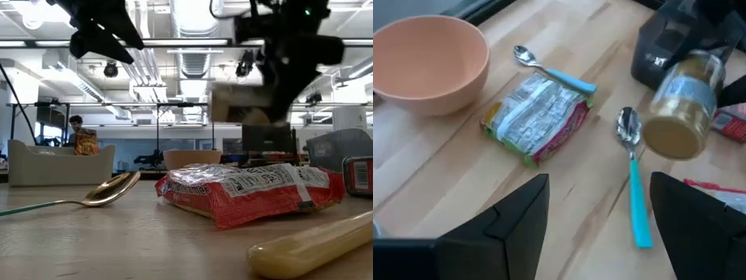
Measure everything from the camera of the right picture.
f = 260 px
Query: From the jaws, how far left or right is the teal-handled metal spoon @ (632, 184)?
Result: Right 6.0 cm
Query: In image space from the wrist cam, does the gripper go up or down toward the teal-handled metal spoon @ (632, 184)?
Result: Down
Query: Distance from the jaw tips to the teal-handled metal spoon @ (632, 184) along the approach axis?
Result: 19.5 cm
